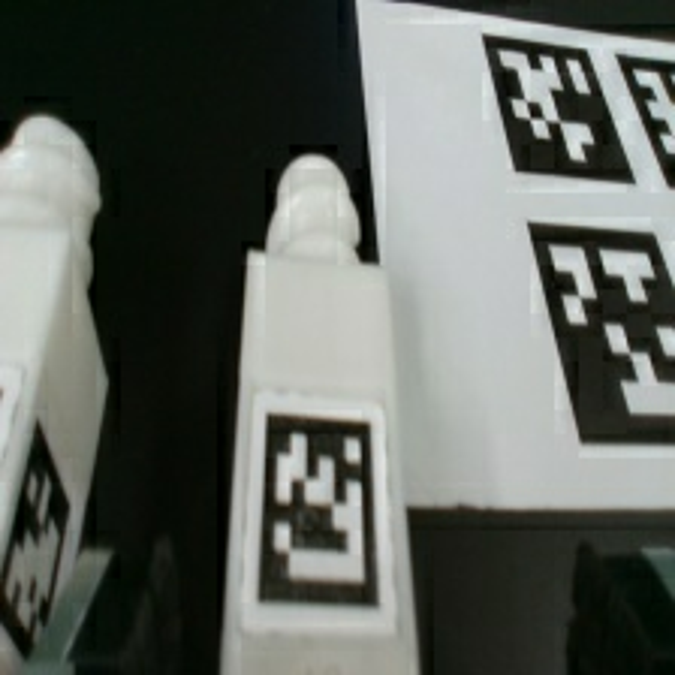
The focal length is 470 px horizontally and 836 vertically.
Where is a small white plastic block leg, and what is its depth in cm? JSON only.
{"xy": [320, 561], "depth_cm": 7.9}
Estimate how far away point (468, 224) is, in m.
0.16
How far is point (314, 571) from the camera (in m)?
0.08
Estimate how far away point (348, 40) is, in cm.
18.8
